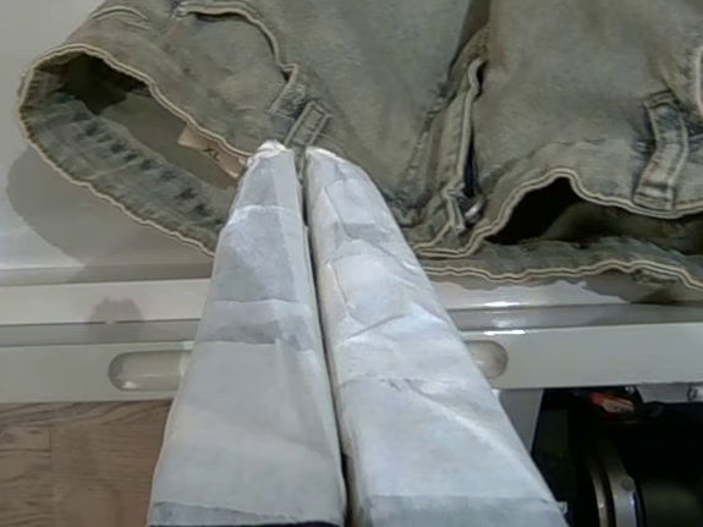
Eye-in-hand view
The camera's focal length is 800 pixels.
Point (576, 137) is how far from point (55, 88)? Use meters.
0.197 meters

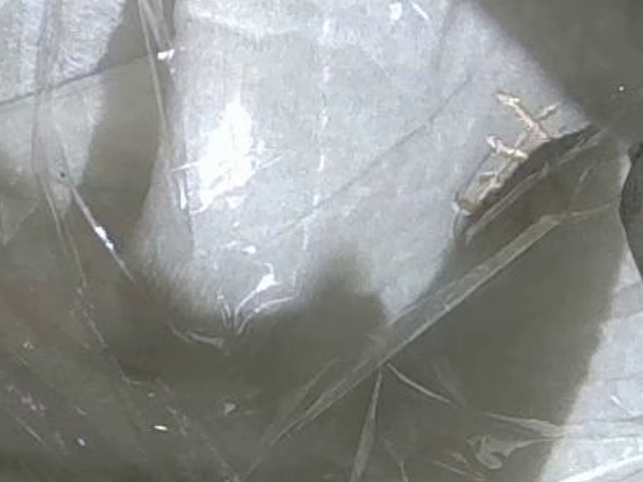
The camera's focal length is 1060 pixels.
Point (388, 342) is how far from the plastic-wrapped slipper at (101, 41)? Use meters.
0.057 meters

